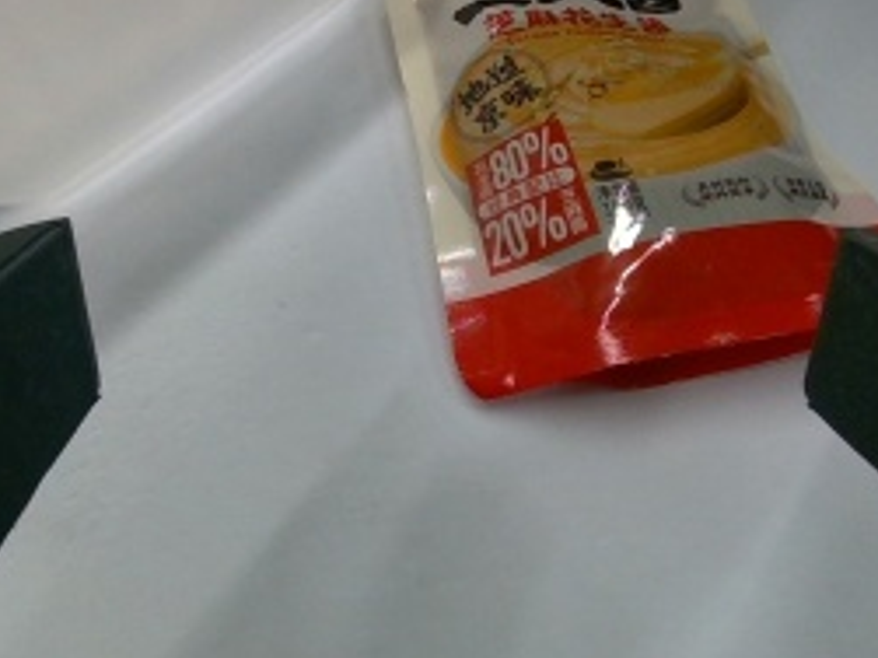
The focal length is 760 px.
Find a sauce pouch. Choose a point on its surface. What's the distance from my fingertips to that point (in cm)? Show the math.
Where the fingertips would meet: pixel (466, 283), depth ≈ 11.2 cm
Sauce pouch: pixel (613, 127), depth ≈ 15.7 cm
Forward = object depth - fingertip depth = 15.7 - 11.2 = 4.5 cm
Right of the fingertips ≈ 3.5 cm
Down from the fingertips ≈ -3.1 cm
Straight-line distance = √(forward² + right² + down²) = √(4.5² + 3.5² + (-3.1)²) = 6.5 cm
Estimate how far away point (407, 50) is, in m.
0.193
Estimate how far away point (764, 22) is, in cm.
19.7
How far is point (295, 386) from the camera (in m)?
0.154
